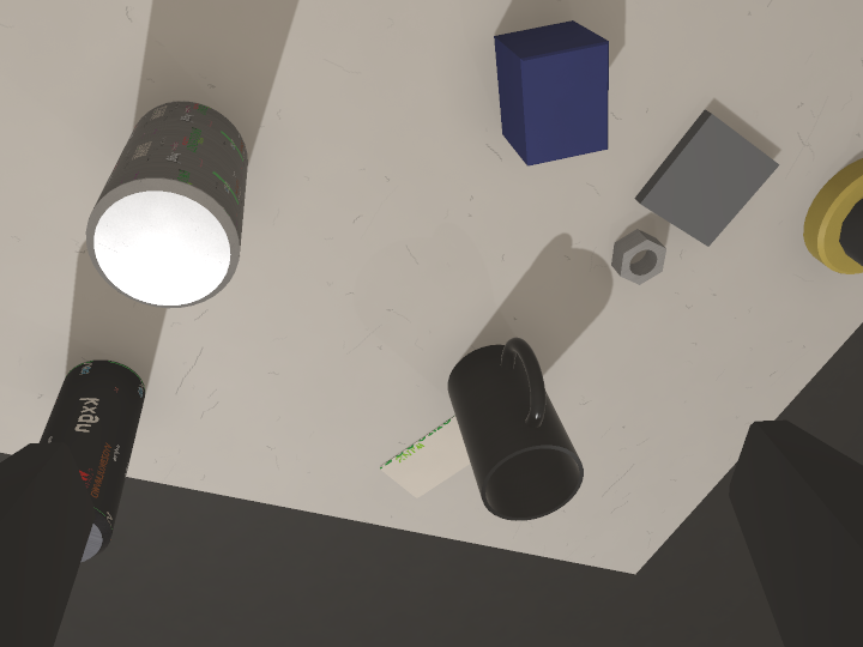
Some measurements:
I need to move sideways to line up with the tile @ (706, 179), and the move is 20 centimeters to the right.
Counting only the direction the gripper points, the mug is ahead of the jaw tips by 26 centimeters.
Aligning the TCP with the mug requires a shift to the right.
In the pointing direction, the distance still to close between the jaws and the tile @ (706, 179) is 36 centimeters.
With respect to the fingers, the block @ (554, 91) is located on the right.
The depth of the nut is 51 centimeters.
